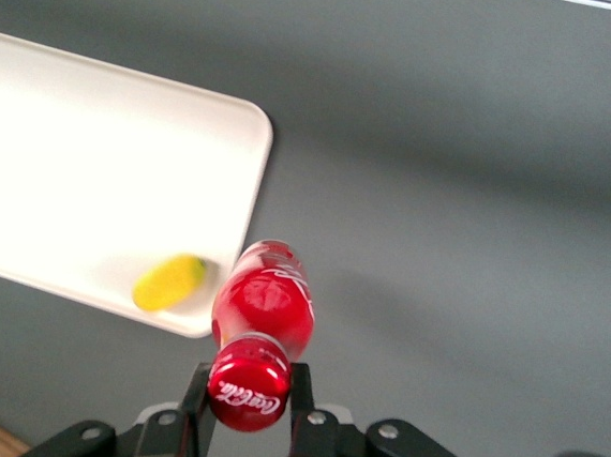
From one end to the other, the yellow lemon-like fruit located at <164, 286> is roughly 3 in.
Of the pair the tray located at <78, 169> and the bottle located at <262, 314>, the one farther out is the tray.
